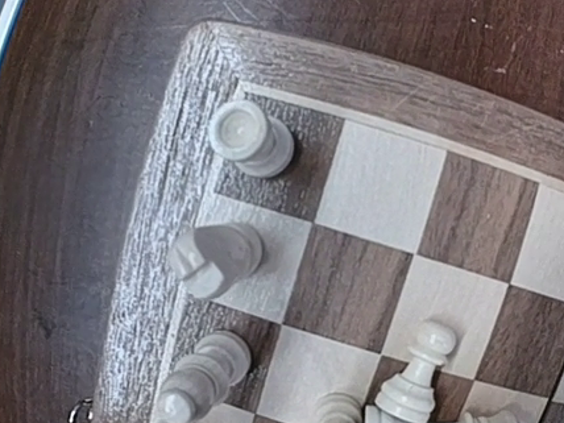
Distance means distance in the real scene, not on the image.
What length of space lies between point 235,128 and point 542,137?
8.7 cm

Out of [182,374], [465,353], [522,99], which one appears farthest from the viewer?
[522,99]

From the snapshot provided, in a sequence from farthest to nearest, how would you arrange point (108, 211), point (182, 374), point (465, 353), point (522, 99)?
point (108, 211)
point (522, 99)
point (465, 353)
point (182, 374)

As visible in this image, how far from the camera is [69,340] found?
0.163m

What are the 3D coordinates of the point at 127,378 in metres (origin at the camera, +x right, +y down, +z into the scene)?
(-0.051, 0.054, 0.133)

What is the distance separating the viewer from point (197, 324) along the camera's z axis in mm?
129

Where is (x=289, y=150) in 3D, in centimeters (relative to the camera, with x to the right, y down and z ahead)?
(0.2, -1.6, 12.0)

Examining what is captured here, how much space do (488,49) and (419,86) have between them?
46 millimetres

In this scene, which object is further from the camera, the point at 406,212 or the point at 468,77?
the point at 468,77

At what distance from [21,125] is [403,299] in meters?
0.164

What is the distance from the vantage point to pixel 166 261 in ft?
0.430

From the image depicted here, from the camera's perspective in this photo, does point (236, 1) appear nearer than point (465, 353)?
No

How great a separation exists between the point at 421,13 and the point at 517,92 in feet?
0.145

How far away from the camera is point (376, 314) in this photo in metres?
0.121

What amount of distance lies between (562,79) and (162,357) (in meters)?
0.168

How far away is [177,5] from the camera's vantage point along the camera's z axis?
0.156 meters

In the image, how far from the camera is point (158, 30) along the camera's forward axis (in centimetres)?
15.7

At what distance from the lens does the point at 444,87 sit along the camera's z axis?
0.118 meters

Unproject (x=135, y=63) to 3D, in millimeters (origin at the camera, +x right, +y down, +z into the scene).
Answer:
(-56, -56, 158)

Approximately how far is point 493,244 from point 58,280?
158mm

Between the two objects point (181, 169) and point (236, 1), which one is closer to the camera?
point (181, 169)

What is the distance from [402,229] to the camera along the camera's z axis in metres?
0.120

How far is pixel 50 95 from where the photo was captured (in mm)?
164
